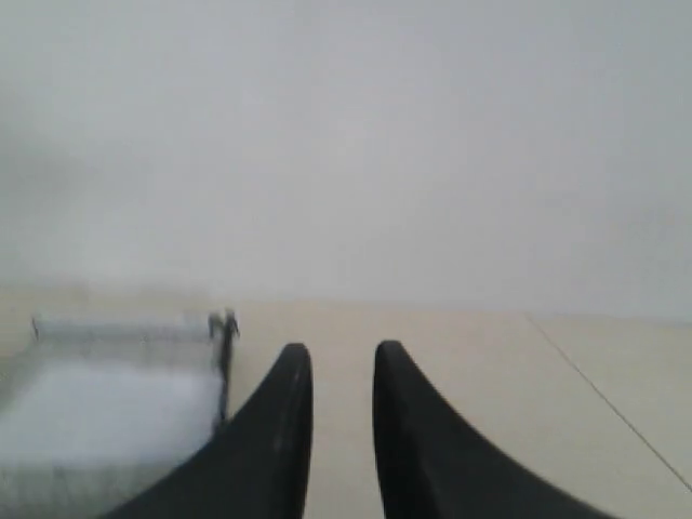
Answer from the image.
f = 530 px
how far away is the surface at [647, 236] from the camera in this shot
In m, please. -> 0.72
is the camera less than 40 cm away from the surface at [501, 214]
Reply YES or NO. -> NO.
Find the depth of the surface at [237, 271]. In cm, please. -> 69
